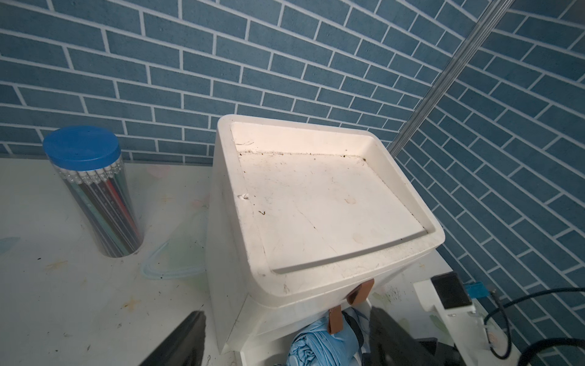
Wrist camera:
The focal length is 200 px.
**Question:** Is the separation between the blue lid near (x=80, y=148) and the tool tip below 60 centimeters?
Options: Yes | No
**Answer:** Yes

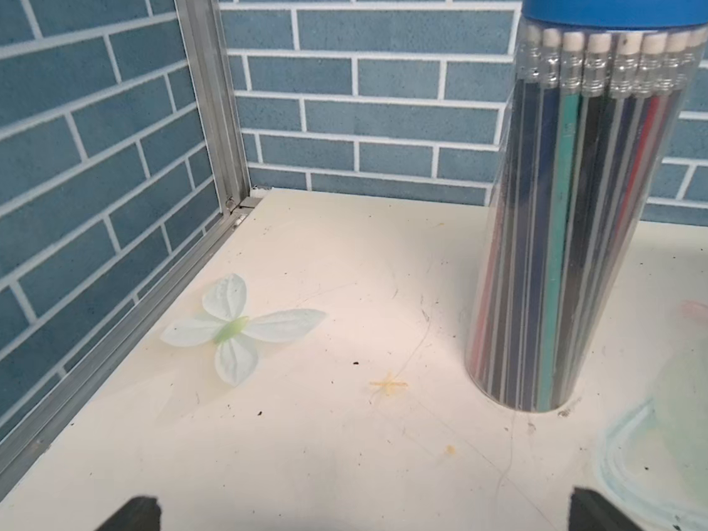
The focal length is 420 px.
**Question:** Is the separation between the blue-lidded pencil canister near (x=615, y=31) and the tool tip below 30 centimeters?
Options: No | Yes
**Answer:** Yes

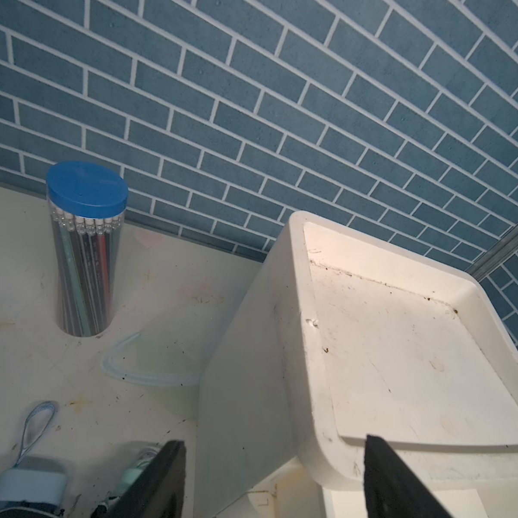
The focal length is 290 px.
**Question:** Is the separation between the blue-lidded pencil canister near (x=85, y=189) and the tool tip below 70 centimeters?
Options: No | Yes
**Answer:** Yes

